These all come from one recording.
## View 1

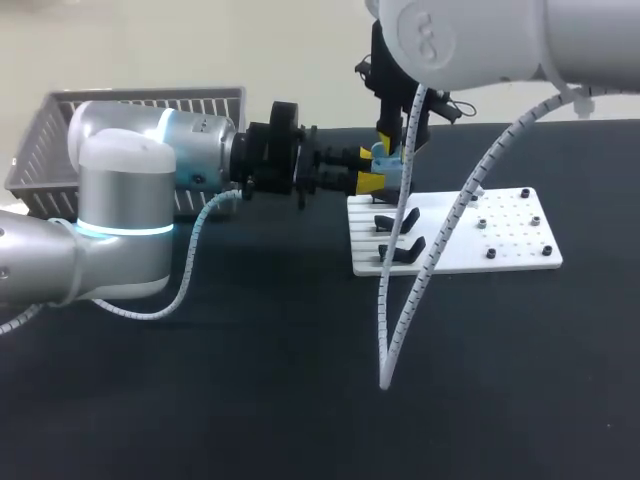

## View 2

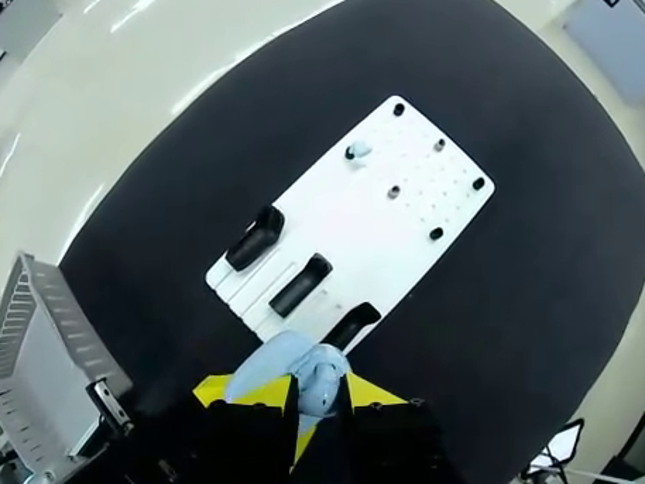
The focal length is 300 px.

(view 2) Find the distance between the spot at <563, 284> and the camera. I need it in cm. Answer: 28.6 cm
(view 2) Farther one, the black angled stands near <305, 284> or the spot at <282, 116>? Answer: the spot at <282, 116>
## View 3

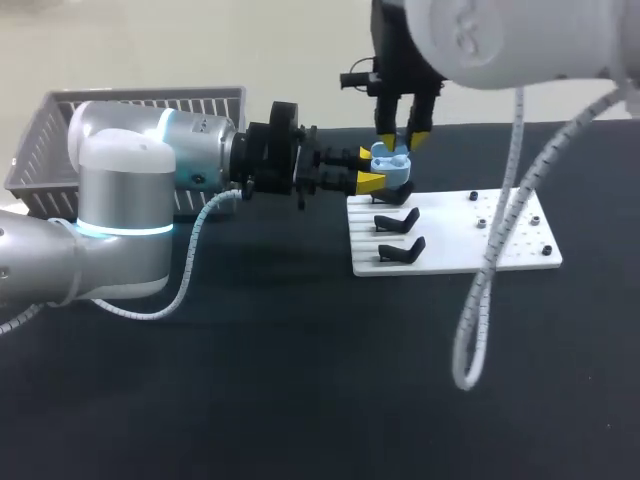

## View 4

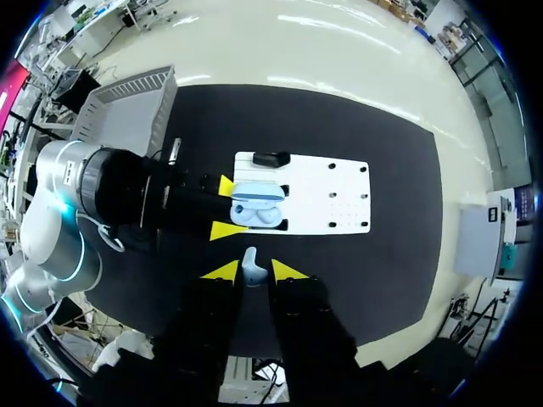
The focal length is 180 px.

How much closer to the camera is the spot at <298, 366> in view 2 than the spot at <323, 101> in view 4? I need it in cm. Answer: 27.4 cm
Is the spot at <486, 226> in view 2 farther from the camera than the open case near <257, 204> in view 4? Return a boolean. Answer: true
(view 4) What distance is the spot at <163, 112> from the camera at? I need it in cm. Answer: 32.5 cm
